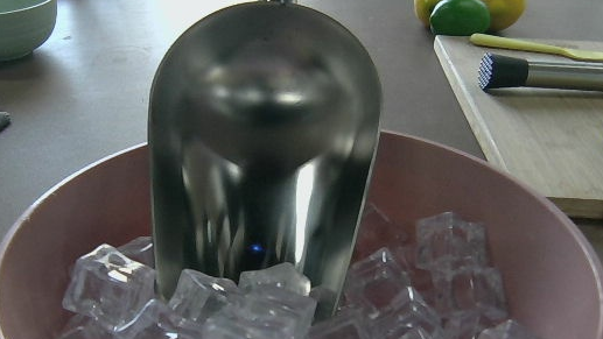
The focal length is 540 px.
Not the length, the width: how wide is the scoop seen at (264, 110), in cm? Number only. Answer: 9.3
